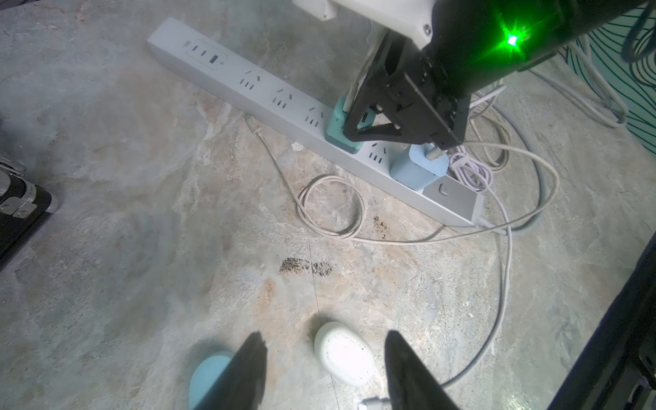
(1) Robot, how far are your fingertips from the light blue charger at (415, 171)?
Solution: Around 195 mm to the light blue charger at (415, 171).
(2) After a 30 mm push forward along its pointing axis, is the end effector still shy of the white case at (344, 353)?
Solution: yes
(3) Measure how far the blue case at (209, 373) is from the gripper's fingertips.
Solution: Roughly 152 mm.
(4) Could you tell me how far to the left or right the white case at (344, 353) is from the fingers?
Solution: 18 mm to the right, roughly.
(5) in gripper frame, up/down to the white case at (344, 353)?
Solution: Roughly 114 mm down.
